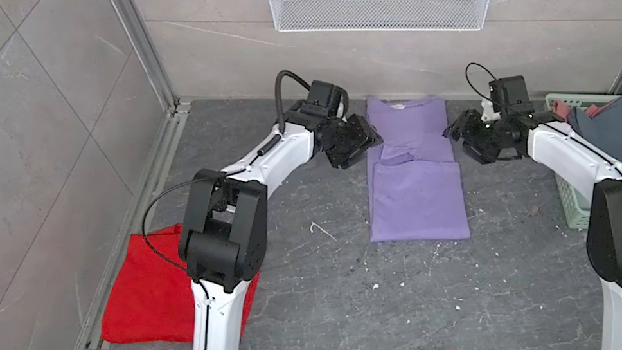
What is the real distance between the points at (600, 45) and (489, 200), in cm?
47.9
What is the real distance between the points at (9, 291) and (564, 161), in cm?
86.8
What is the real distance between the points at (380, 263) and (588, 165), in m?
0.474
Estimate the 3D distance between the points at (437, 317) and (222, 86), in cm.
78.5
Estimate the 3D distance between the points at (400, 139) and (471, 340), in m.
0.476
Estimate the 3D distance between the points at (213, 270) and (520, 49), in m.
0.881
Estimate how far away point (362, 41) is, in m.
1.133
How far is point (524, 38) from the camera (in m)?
1.123
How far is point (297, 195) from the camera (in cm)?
104.2
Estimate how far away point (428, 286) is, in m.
0.914
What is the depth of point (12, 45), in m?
0.730
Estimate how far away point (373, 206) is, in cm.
101.0
